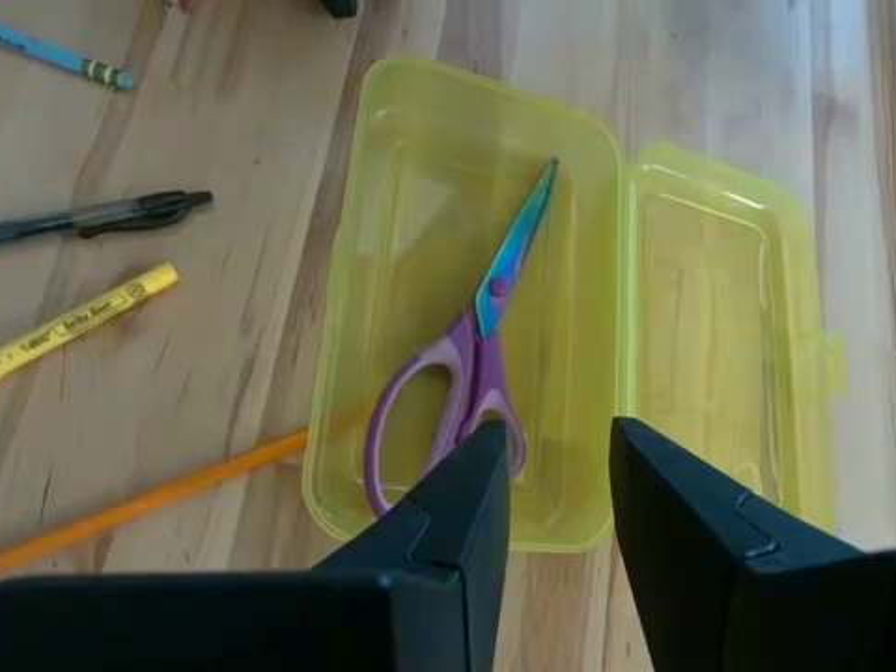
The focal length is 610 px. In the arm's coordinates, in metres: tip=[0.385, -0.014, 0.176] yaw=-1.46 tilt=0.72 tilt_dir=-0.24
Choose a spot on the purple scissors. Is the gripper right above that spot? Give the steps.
Purple scissors: at (467, 351)
Going straight down, the gripper lands at: (407, 494)
Offset right in the image ≈ 0.023 m
Offset up in the image ≈ 0.065 m
Image right, in the arm's axes = (cos(yaw), sin(yaw)) = (cos(-1.46), sin(-1.46)) = (0.111, -0.994)
Image up, in the arm's axes = (-sin(yaw), cos(yaw)) = (0.994, 0.111)
Move = offset right · image right + offset up · image up = 0.023 · (0.111, -0.994) + 0.065 · (0.994, 0.111) = (0.067, -0.016) m
Goal = tip + move = (0.385, -0.014) + (0.067, -0.016) = (0.452, -0.030) m
Length of the move = √(0.067² + (-0.016)²) = 0.069 m
Lined up (within 0.02 m)? 0.069 ≥ 0.02, so no
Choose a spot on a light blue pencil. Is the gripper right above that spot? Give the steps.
Light blue pencil: at (99, 68)
Going straight down, the gripper lands at: (407, 494)
Offset right in the image ≈ -0.153 m
Offset up in the image ≈ 0.183 m
Image right, in the arm's axes = (cos(yaw), sin(yaw)) = (cos(-1.46), sin(-1.46)) = (0.111, -0.994)
Image up, in the arm's axes = (-sin(yaw), cos(yaw)) = (0.994, 0.111)
Move = offset right · image right + offset up · image up = -0.153 · (0.111, -0.994) + 0.183 · (0.994, 0.111) = (0.165, 0.172) m
Goal = tip + move = (0.385, -0.014) + (0.165, 0.172) = (0.550, 0.158) m
Length of the move = √(0.165² + 0.172²) = 0.238 m
Lined up (within 0.02 m)? 0.238 ≥ 0.02, so no
